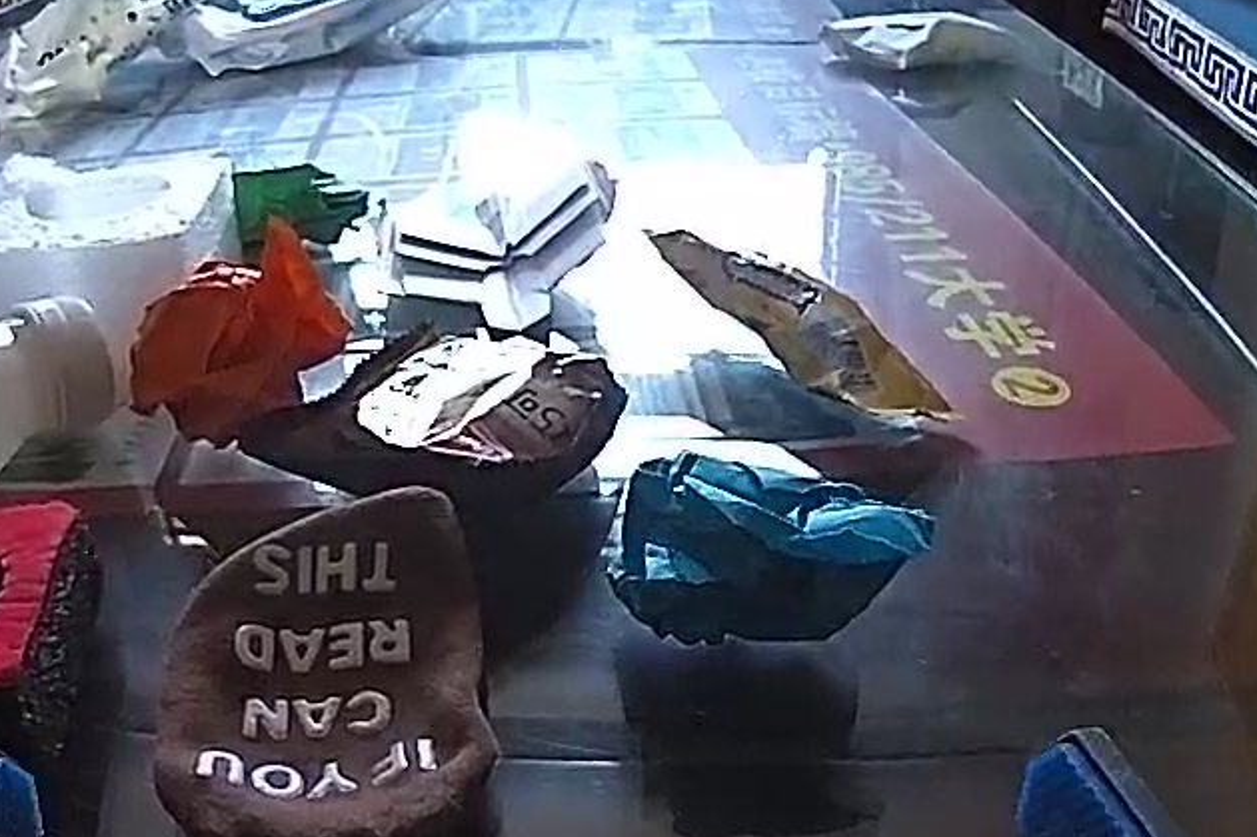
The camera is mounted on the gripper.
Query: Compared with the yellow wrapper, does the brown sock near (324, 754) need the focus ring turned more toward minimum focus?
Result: yes
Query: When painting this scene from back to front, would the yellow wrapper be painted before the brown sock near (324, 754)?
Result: yes
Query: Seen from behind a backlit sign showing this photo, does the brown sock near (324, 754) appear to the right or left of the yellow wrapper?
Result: right
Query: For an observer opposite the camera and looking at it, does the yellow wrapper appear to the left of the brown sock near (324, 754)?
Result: yes
